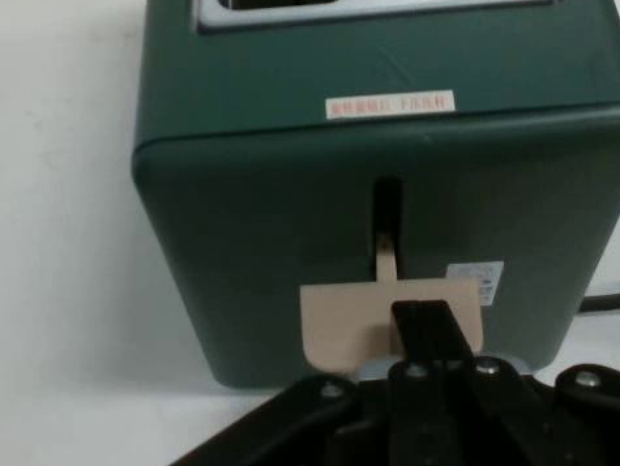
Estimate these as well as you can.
Relative to the camera, the surface at (x=260, y=209) sits at a depth of 8.1 inches.
Judging by eye, the surface at (x=13, y=195) is 15.4 inches from the camera.
From the lens, the surface at (x=306, y=112) is about 7.6 inches away.
In this photo, of the surface at (x=48, y=208) and the surface at (x=169, y=206), the one closer to the camera is the surface at (x=169, y=206).
Seen from the camera, the surface at (x=133, y=308) lies at a depth of 13.9 inches.
From the lens, the surface at (x=547, y=46) is about 7.9 inches away.
